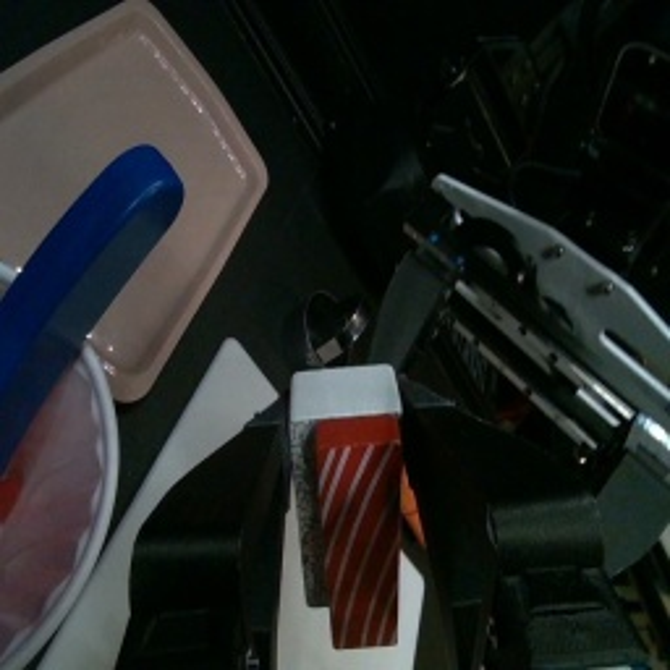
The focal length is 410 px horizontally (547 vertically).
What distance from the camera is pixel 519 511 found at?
0.073 metres

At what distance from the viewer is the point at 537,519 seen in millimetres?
72

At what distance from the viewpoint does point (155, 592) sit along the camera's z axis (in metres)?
0.069

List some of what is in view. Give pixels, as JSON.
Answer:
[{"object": "salmon sushi", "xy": [349, 511]}]

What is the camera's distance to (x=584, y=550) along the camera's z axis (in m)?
0.072

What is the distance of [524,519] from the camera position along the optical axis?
0.237 ft

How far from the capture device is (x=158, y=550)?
7.0 centimetres
